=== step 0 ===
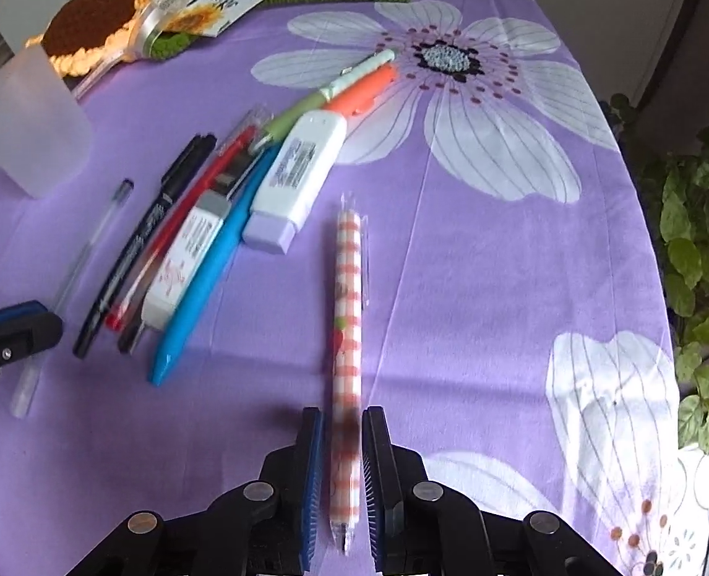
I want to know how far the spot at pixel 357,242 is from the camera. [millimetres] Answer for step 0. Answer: 159 mm
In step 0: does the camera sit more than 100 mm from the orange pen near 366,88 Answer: yes
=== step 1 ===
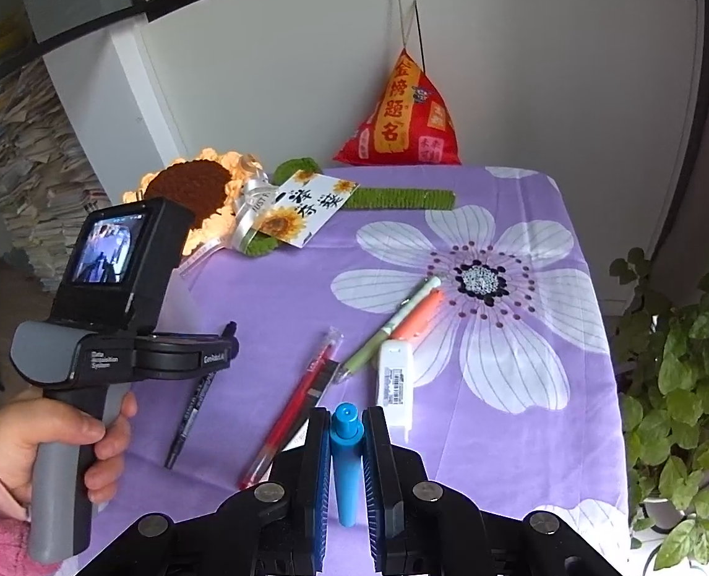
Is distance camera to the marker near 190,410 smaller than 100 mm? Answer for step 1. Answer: no
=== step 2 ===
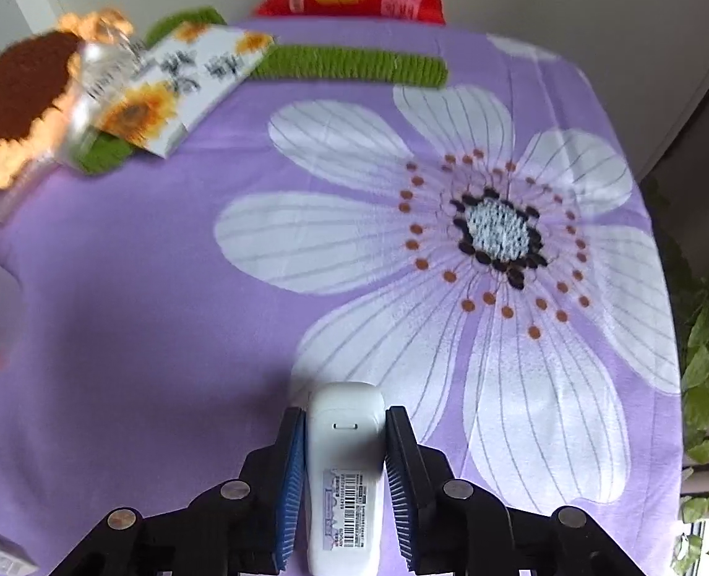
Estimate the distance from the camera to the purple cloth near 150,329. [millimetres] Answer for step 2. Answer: 153 mm
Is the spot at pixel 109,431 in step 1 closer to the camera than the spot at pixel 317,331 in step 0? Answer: no
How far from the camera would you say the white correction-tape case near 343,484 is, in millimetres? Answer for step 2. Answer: 108 mm
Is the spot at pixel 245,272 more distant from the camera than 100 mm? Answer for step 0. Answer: yes
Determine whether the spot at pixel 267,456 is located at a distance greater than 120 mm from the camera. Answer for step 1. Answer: yes
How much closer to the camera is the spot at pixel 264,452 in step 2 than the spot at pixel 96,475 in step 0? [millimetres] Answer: 33 mm
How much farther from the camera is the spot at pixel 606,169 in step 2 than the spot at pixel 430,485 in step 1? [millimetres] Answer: 116 mm
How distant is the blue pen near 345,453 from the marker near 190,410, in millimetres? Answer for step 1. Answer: 212 mm
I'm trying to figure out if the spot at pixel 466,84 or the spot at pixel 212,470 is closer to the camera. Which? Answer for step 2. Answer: the spot at pixel 212,470
